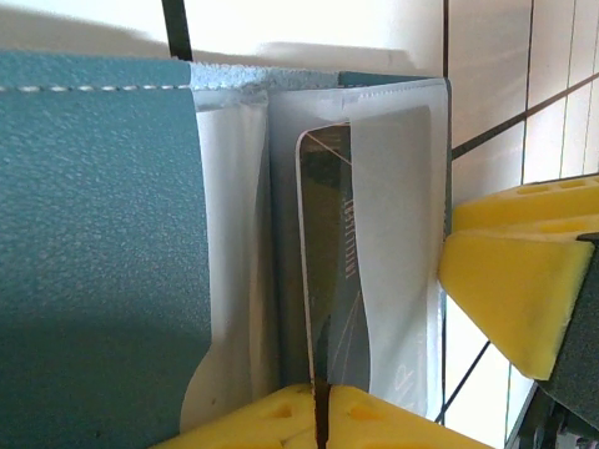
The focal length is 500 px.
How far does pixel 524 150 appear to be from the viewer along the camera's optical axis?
0.782 ft

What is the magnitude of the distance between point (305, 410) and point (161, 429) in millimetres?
22

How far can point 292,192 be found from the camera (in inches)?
3.18

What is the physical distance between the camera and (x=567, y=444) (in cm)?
36.6

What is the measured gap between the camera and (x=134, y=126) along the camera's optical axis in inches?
2.52

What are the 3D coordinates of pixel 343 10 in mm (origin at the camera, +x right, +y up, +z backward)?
(9, 45, -104)

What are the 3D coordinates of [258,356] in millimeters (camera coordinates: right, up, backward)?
(-7, -24, -91)

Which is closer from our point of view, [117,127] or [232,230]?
[117,127]

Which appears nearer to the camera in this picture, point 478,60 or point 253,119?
point 253,119

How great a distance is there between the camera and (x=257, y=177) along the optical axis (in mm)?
84

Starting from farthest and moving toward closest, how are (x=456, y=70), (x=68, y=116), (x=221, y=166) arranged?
(x=456, y=70)
(x=221, y=166)
(x=68, y=116)

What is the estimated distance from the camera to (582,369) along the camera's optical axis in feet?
0.347

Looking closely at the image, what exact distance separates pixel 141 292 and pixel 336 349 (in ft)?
0.127

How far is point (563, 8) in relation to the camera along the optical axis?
0.266 m

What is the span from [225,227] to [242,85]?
0.91 inches

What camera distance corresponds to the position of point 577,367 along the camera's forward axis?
0.106 metres

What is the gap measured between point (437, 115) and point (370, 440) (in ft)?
0.292

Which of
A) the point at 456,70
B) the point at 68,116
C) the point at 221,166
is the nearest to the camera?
the point at 68,116

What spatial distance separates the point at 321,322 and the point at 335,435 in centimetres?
2.1

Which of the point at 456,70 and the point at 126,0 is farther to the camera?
the point at 456,70

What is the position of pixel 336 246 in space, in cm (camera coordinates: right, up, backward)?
(0.6, -0.4, -8.6)

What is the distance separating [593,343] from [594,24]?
34.1cm

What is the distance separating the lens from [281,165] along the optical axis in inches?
3.25
